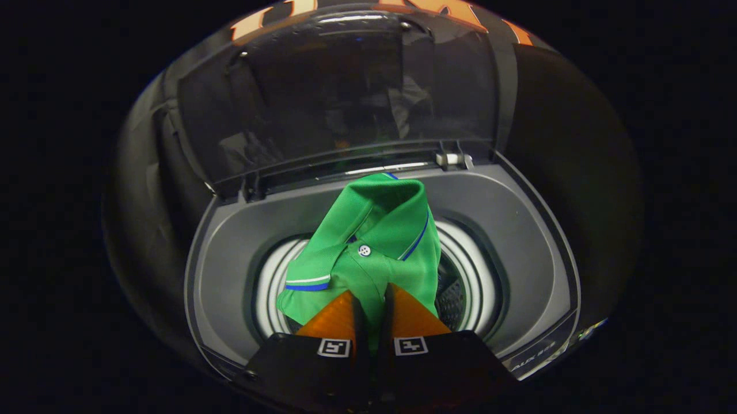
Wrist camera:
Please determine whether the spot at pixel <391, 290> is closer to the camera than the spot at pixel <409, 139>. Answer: yes
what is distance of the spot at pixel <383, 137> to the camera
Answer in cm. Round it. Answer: 24 centimeters
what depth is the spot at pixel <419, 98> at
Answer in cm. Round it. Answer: 20 centimeters
